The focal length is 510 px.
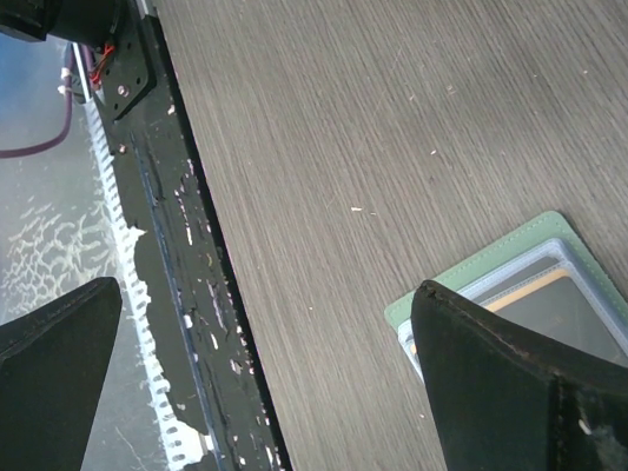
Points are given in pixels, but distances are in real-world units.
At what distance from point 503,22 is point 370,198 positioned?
114mm

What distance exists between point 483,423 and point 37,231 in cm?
59.9

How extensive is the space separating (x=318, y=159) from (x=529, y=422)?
0.852 ft

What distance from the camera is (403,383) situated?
292 millimetres

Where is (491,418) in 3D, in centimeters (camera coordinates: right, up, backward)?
(3.4, -3.5, -10.0)

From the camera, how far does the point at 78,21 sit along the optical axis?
43.2cm

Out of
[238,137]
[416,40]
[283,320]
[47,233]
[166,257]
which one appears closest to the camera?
[416,40]

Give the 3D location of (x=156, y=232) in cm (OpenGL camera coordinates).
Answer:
(-13.7, 0.3, -43.2)

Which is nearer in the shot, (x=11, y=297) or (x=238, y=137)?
(x=238, y=137)

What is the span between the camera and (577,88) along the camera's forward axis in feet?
0.790

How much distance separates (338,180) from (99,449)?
0.371 meters

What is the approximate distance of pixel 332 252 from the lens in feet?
1.060

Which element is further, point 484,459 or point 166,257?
point 166,257

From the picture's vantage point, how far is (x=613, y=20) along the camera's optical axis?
233 mm

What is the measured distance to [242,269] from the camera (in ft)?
1.223

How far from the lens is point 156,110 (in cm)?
43.8

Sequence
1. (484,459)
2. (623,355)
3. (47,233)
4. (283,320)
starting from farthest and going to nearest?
(47,233) > (283,320) > (623,355) > (484,459)

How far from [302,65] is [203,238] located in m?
0.153

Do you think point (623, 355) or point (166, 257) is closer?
point (623, 355)

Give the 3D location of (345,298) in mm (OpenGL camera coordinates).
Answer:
(19, -39, -317)

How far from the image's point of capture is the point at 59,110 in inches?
21.65

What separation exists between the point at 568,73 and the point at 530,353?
0.196 m

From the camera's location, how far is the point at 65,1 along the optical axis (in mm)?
415
